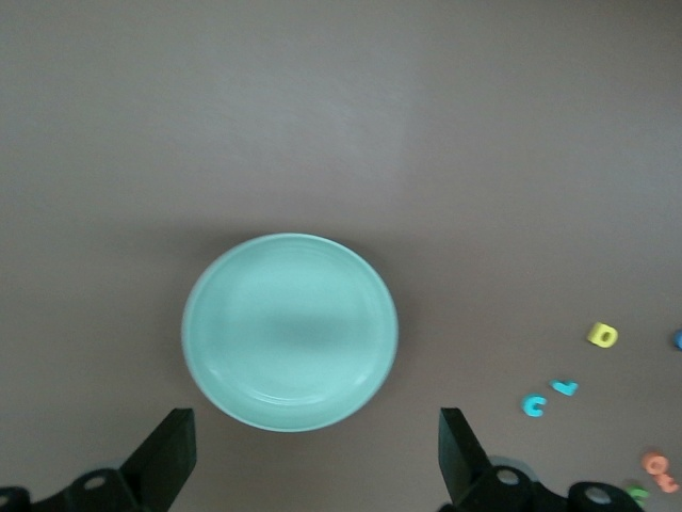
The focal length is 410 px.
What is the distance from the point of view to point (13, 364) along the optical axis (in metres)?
0.390

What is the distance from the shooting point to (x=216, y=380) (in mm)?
397

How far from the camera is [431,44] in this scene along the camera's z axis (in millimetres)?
374

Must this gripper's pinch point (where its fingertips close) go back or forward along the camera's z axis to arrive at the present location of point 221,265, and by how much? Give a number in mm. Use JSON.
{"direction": "forward", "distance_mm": 203}

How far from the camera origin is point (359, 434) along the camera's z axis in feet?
1.459

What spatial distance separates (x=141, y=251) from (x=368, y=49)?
27.8 cm

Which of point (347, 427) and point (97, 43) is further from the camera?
point (347, 427)

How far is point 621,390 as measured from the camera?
1.545 feet

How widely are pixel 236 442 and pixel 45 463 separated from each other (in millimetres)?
189

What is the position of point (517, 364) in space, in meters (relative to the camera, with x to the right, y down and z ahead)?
(0.189, 0.113, 0.449)

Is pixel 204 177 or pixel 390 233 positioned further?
pixel 390 233

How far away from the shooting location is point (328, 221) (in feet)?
1.301

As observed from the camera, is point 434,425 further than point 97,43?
Yes

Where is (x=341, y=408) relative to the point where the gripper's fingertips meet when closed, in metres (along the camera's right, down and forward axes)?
(0.008, 0.085, 0.248)

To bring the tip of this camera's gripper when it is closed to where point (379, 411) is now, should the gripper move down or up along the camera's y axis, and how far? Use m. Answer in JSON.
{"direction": "down", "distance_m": 0.099}

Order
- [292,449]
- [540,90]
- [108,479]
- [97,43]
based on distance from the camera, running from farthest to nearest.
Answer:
[292,449], [540,90], [97,43], [108,479]

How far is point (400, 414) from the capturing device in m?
0.445

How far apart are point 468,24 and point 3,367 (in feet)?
1.773

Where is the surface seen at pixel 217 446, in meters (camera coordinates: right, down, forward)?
(-0.132, 0.194, 0.430)

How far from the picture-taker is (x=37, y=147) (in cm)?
35.6

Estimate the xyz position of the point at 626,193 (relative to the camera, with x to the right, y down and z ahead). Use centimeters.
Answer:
(29.1, -6.9, 42.3)

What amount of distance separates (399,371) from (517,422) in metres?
0.156

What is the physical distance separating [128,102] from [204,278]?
6.55 inches

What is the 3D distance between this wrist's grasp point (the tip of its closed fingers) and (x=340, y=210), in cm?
25.6

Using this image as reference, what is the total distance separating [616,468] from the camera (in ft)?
1.616

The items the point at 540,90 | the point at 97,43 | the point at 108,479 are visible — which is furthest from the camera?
the point at 540,90

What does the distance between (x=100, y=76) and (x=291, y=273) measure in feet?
0.776
